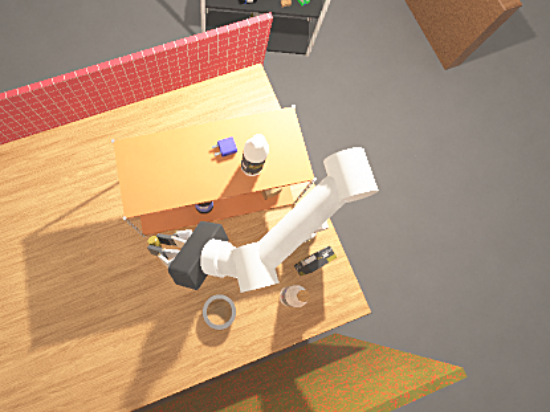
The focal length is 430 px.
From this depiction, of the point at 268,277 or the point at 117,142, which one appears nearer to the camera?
the point at 268,277

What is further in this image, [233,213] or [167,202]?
[233,213]

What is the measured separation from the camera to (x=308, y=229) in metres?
0.816

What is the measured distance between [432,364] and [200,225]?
0.639 meters

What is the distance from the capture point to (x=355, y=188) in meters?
0.776

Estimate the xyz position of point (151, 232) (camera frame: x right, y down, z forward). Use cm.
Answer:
(-39.2, 8.5, 133.0)

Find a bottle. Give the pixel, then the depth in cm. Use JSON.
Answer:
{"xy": [255, 155], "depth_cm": 97.3}

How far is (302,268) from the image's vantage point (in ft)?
4.233

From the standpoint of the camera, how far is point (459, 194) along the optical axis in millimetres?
2199

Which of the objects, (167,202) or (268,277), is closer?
(268,277)

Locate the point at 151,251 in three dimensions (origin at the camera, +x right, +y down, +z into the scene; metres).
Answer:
(-0.283, 0.104, 0.965)

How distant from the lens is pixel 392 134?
222.2 cm

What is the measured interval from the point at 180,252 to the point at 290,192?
596 millimetres

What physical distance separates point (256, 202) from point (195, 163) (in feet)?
1.144

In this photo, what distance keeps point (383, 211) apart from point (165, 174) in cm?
132.2

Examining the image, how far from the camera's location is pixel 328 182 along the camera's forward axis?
805 millimetres

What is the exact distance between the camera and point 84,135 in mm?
1380

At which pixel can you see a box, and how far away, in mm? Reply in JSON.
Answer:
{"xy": [316, 261], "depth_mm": 1225}

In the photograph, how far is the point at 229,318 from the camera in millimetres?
1310
